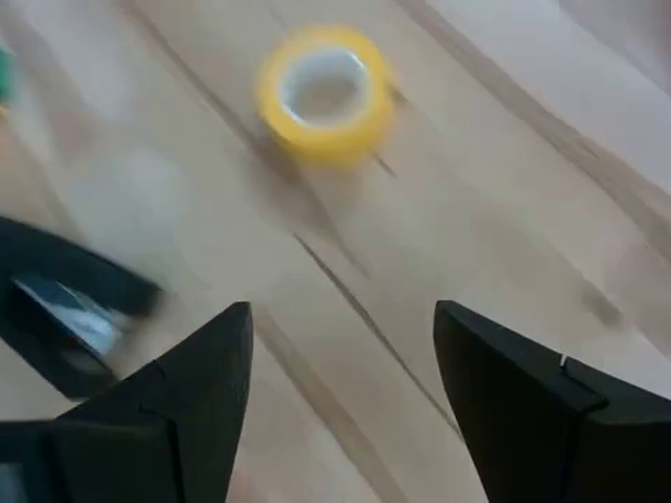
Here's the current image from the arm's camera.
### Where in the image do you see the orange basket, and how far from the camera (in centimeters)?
There isn't an orange basket in this view.

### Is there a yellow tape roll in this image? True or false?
true

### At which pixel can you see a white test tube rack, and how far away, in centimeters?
I can't see the white test tube rack here.

